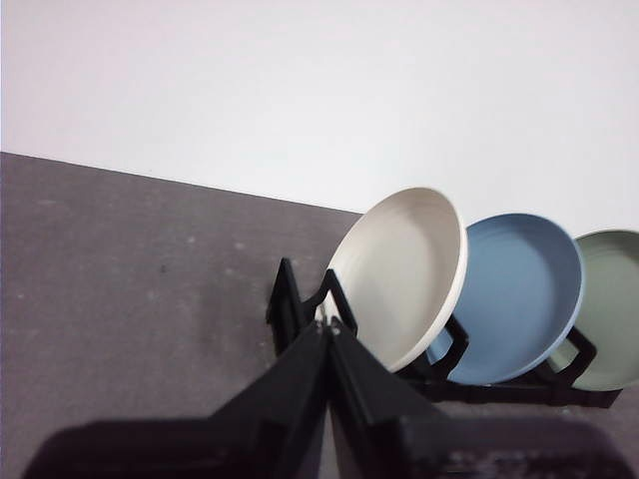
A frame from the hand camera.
Operator: Using depth, how far is the blue plate seen at x=520, y=294 from the matte cream yellow plate seen at x=404, y=269?
Robot: Around 127mm
Operator: Camera-to-matte cream yellow plate seen at x=404, y=269 range?
Robot: Around 465mm
Operator: How far are the spot at pixel x=406, y=33 and the sage-green plate seen at x=614, y=305 from each other?
Robot: Around 504mm
Operator: Check if the blue plate seen at x=520, y=294 is closer to camera than the spot at pixel x=587, y=75. (Y/N)
Robot: Y
Operator: What's the length of the vector from the spot at pixel x=275, y=94 to the spot at pixel x=140, y=421?
Robot: Around 737mm
